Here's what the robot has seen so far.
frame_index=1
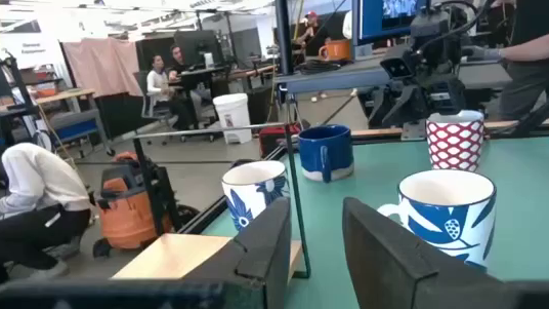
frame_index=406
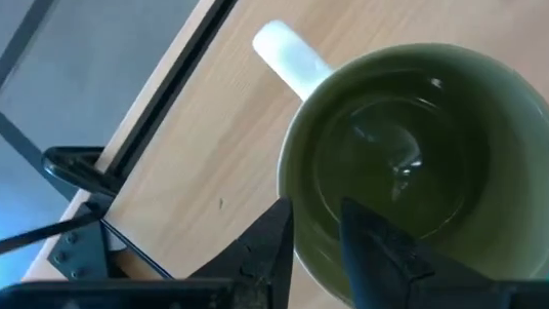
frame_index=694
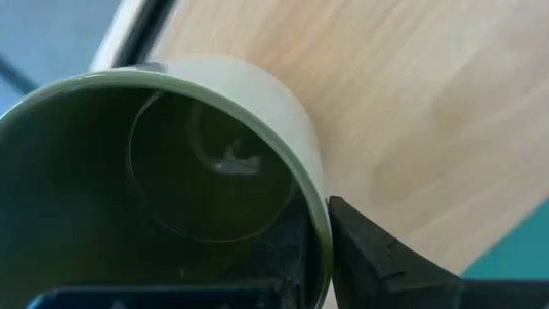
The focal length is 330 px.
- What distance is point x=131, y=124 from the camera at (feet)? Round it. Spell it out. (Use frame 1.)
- fourteen feet
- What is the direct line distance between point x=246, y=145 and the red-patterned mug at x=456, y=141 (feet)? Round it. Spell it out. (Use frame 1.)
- twelve feet
